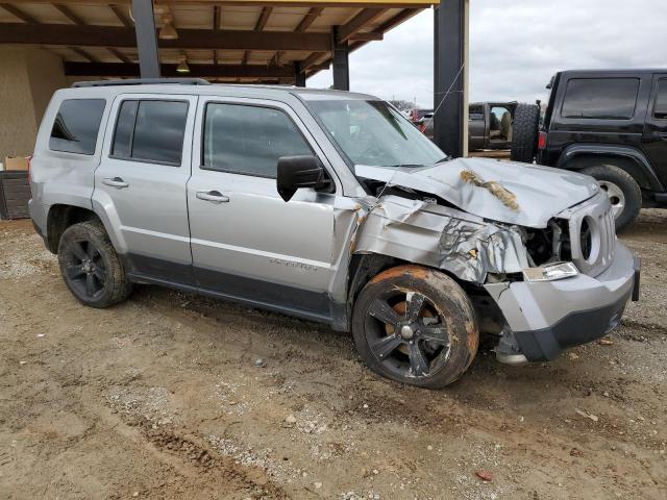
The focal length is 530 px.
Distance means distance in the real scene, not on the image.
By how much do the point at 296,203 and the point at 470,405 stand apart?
1.65 metres

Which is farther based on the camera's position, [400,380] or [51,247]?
[51,247]

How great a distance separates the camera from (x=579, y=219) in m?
2.99

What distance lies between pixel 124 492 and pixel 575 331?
2.45 meters

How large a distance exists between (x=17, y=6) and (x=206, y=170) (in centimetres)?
767

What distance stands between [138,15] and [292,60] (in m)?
9.82

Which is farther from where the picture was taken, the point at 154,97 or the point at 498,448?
the point at 154,97

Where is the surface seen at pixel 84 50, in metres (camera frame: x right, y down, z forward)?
(-6.13, -4.92, 13.02)

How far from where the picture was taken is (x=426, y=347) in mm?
3277

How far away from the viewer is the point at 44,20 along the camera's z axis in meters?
10.0

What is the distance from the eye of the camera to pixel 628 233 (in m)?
7.47

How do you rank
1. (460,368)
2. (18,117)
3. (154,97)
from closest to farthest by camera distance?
(460,368) → (154,97) → (18,117)

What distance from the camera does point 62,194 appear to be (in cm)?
463

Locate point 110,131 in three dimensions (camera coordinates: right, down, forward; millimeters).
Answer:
(-1847, -982, 4383)

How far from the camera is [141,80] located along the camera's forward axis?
4582 mm

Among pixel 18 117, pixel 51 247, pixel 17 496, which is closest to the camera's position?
pixel 17 496

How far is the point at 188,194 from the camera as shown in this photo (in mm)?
3857

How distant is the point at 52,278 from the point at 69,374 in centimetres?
258

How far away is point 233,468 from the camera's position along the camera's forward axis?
2.64 meters

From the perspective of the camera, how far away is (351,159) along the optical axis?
3439 millimetres

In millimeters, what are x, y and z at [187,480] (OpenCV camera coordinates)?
(-711, 1121, 2562)

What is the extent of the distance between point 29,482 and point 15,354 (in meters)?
1.72

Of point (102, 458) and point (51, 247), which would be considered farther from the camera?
point (51, 247)
